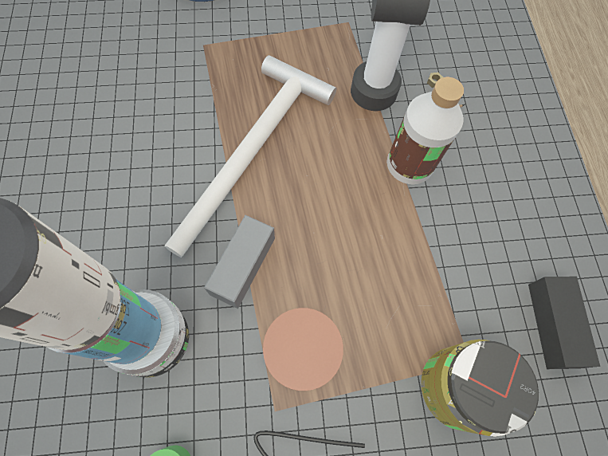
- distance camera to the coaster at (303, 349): 19.5 inches
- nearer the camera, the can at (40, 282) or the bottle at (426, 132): the can
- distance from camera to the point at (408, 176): 22.2 inches
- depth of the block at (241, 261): 19.4 inches
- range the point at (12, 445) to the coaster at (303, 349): 12.8 inches
